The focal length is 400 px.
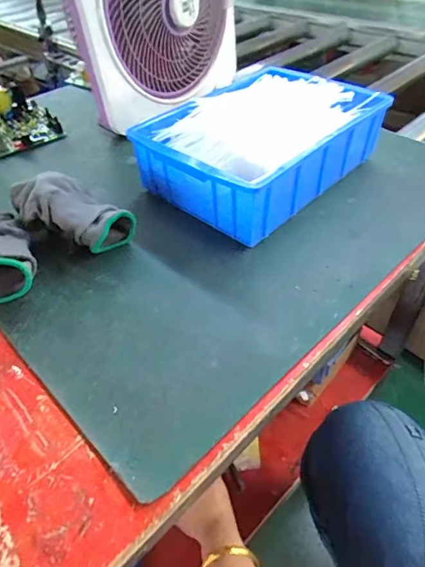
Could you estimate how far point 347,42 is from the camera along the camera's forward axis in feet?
4.20

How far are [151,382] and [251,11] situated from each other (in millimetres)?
1578

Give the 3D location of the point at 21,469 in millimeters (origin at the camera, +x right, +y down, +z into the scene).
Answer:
(-141, 137, 298)

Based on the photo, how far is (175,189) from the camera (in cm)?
48.7

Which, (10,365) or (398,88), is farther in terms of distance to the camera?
(398,88)

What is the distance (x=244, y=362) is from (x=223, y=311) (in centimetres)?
5.7

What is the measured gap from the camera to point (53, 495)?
286mm

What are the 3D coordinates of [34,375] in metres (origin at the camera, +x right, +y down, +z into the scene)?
(-0.155, 0.080, 0.351)

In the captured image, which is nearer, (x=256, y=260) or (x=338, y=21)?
(x=256, y=260)

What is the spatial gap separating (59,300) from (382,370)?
67.4 centimetres

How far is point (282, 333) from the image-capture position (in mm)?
372

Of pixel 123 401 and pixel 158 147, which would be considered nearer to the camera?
pixel 123 401

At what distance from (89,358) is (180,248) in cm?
16.3

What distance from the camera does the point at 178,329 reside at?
0.38 meters

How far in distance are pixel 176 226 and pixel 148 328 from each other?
0.16 metres

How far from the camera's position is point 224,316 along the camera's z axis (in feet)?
1.26

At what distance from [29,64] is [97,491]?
8.999 ft

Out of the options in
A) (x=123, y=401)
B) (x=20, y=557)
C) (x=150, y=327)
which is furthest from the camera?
(x=150, y=327)

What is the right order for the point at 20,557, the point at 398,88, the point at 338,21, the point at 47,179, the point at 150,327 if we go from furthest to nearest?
the point at 338,21, the point at 398,88, the point at 47,179, the point at 150,327, the point at 20,557

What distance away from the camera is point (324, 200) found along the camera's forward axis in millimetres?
517

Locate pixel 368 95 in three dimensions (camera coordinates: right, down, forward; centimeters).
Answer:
(21.2, -25.6, 54.5)

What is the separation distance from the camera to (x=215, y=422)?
12.53 inches

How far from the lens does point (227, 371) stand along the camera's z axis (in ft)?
1.14
